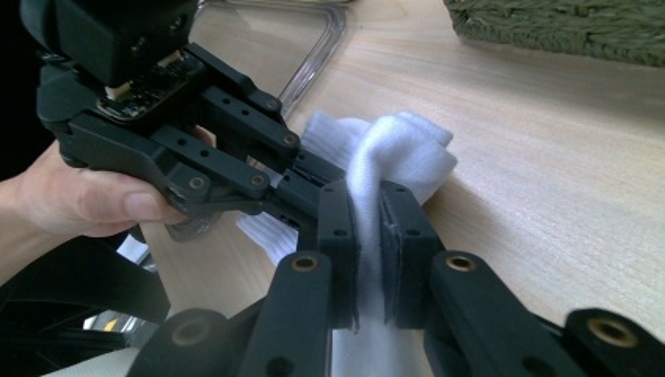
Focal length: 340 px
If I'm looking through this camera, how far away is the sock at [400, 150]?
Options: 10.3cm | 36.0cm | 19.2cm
10.3cm
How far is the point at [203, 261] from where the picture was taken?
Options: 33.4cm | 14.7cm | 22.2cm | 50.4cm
22.2cm
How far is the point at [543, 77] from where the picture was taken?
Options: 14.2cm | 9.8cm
14.2cm
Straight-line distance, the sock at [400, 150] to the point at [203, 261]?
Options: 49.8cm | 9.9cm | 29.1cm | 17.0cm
17.0cm
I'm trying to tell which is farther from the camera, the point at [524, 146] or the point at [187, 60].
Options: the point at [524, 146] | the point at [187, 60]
the point at [187, 60]
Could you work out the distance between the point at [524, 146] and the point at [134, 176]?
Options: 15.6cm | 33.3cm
15.6cm
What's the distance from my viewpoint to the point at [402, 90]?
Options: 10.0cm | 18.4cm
18.4cm
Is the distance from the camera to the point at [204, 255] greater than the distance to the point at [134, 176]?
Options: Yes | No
Yes
